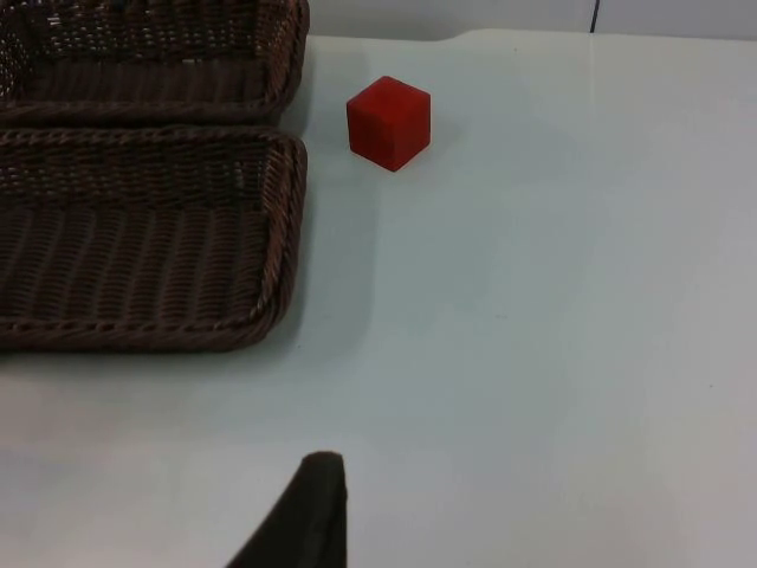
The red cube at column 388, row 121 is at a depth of 22.0 inches.
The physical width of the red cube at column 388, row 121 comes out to 3.1 inches.
